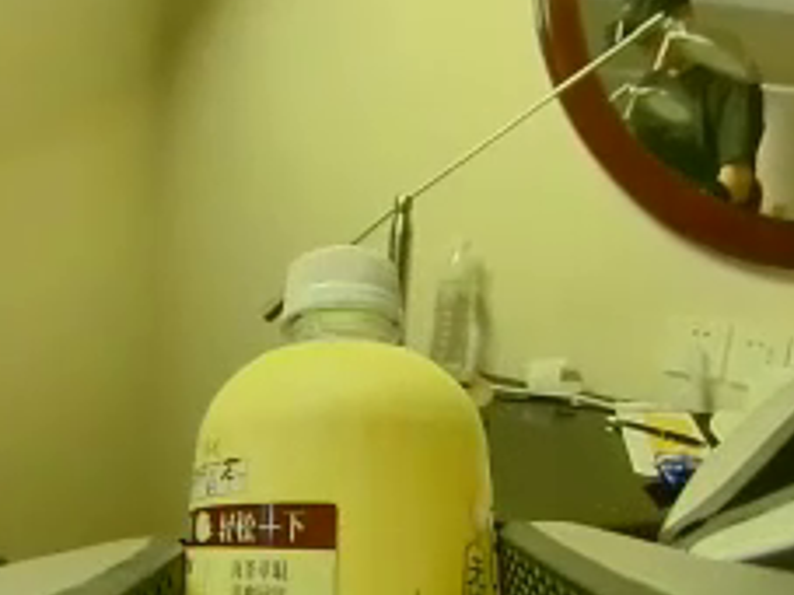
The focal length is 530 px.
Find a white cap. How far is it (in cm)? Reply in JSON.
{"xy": [337, 278], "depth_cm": 10.8}
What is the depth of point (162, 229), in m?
1.11
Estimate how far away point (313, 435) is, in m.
0.08
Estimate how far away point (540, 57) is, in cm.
76.3
